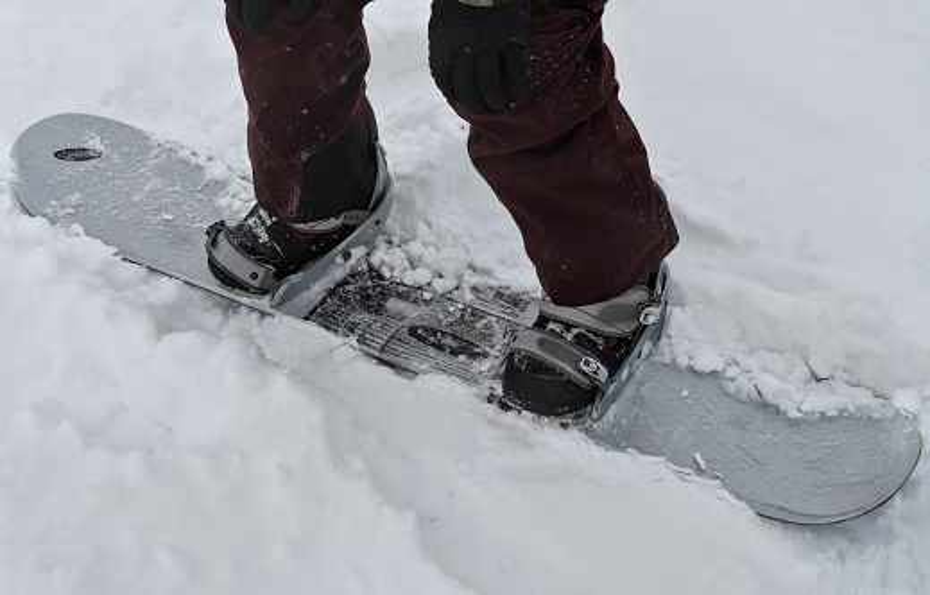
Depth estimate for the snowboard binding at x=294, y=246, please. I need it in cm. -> about 166.8 cm
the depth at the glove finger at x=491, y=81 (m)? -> about 1.271 m
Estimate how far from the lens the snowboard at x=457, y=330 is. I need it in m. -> about 1.619 m
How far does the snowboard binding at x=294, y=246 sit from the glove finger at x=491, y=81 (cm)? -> about 52.9 cm
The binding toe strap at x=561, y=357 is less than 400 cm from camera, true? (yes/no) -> yes
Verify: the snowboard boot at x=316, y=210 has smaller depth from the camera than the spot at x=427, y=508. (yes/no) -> no
